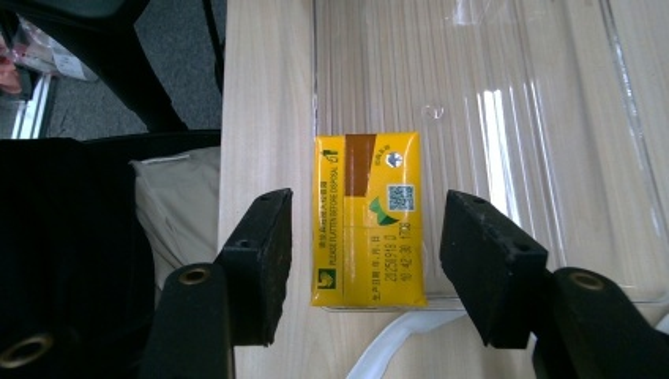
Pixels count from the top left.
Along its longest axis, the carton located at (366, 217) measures 62mm.
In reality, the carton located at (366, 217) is 39mm wide.
